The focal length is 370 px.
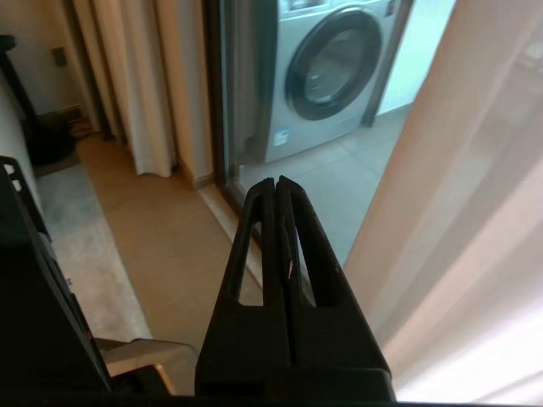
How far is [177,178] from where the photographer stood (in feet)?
5.55

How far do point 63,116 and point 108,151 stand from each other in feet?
1.09

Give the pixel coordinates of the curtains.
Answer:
[493,215]

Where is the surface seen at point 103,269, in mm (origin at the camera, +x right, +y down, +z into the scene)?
(-628, 250, 1323)

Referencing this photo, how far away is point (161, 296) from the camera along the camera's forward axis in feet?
4.18

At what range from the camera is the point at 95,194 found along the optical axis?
1.58 metres

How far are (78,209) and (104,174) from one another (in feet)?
0.76

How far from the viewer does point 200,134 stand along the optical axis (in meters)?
1.48

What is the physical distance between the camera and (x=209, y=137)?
1.51m

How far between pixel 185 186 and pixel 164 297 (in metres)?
0.57

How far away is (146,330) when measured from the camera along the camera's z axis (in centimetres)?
117.7

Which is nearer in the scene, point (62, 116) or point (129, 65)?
point (129, 65)

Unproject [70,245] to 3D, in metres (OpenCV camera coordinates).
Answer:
(-0.794, 0.167, 1.384)

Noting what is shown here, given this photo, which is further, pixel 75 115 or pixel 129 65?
pixel 75 115

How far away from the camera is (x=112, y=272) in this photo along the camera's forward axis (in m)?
1.32

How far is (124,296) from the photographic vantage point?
125.8 centimetres

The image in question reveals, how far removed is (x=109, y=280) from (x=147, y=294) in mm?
159
